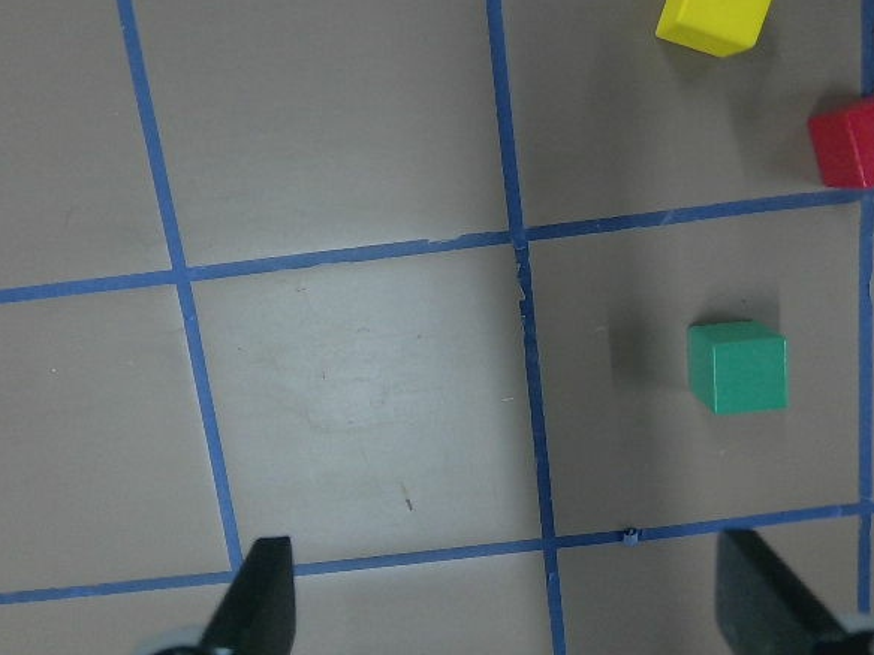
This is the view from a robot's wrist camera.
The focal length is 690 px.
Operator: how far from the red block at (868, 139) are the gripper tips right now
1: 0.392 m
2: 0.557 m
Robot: 1
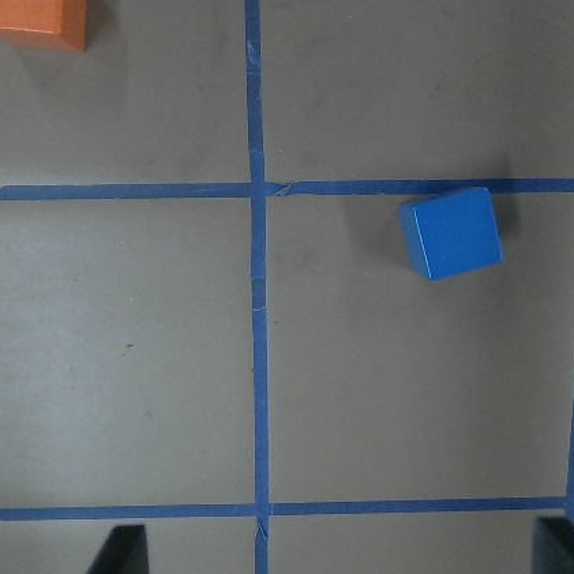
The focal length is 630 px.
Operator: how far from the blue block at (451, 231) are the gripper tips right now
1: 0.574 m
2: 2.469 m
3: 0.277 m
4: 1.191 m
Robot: 3
